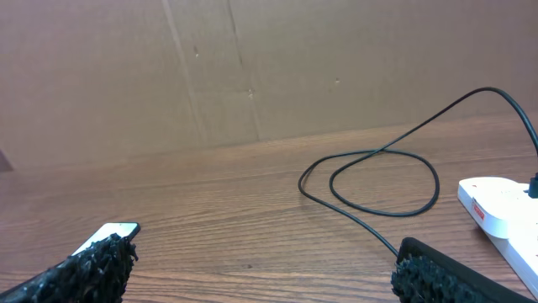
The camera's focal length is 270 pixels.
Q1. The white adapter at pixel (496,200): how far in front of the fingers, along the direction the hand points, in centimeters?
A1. about 15.5 centimeters

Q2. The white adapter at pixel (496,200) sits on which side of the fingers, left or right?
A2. right

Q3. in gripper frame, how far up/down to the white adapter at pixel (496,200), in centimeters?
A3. down by 8.6 centimeters

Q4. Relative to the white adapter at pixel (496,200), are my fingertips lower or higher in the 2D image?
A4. lower

